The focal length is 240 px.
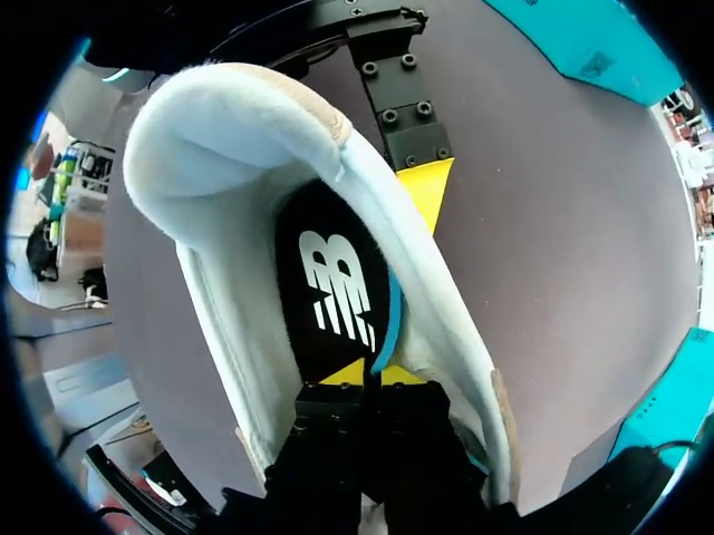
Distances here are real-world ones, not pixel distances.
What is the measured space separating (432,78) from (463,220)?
11.6cm

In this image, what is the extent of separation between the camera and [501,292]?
129mm

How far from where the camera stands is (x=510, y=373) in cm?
13.0

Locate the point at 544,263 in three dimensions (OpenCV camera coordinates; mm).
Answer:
(113, -7, 125)

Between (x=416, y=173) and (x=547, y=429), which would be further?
(x=547, y=429)

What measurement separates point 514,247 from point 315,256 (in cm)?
12.0

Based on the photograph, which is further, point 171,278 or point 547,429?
point 171,278

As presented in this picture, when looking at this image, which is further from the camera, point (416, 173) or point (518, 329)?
point (518, 329)

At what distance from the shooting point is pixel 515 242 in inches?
5.00

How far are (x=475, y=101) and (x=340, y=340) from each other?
188 millimetres

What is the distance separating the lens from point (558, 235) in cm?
12.3

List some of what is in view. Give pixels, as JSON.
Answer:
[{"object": "black insole", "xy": [335, 289]}]

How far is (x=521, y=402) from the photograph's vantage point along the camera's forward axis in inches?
5.07

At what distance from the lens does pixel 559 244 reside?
12.3cm

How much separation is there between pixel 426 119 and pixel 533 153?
11.8 cm

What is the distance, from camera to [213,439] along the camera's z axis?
15.7 cm

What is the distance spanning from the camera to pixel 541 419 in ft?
0.416

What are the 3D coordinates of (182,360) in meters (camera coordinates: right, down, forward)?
(-0.180, 0.082, 0.156)
